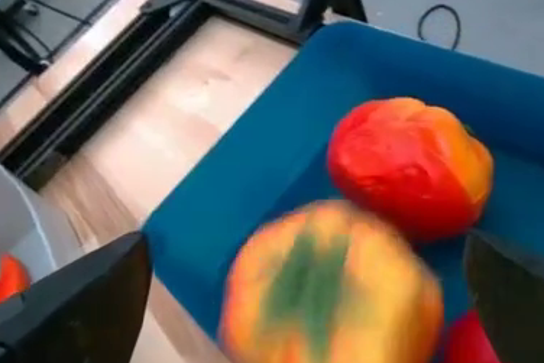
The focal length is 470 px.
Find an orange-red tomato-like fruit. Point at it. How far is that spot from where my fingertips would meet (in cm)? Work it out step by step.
Where the fingertips would meet: pixel (312, 254), depth ≈ 10.9 cm
Orange-red tomato-like fruit: pixel (408, 164), depth ≈ 21.7 cm
Ahead = object depth − fingertip depth = 21.7 − 10.9 = 10.8 cm
Right of the fingertips ≈ 5.5 cm
Down from the fingertips ≈ -2.3 cm
Total distance = √(ahead² + right² + down²) = √(10.8² + 5.5² + (-2.3)²) = 12.3 cm
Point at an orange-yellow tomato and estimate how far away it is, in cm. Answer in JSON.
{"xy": [332, 317], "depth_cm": 18.5}
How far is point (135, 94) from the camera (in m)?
0.475
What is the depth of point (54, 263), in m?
0.302
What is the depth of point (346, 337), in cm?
17.8
